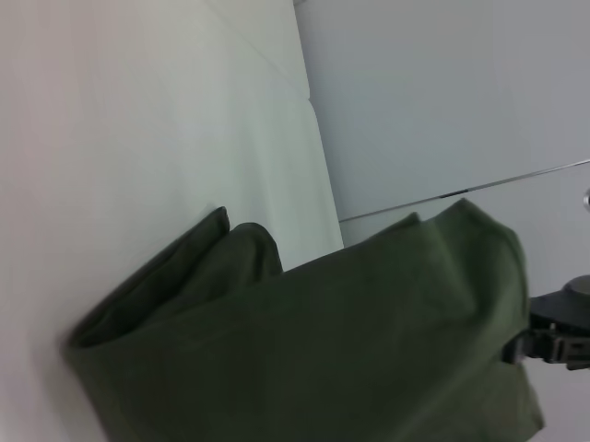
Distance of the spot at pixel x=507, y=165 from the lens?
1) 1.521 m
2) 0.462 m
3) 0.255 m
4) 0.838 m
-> 4
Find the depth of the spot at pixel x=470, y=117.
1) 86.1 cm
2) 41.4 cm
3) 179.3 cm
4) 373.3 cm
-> 1
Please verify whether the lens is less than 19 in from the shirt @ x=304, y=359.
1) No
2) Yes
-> 2
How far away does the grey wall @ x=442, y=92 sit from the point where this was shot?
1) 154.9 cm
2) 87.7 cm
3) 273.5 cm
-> 2
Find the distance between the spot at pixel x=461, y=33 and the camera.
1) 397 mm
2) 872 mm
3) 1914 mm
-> 2
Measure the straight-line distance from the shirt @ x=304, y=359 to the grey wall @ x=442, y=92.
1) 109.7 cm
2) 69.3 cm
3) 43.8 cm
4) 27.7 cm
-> 2
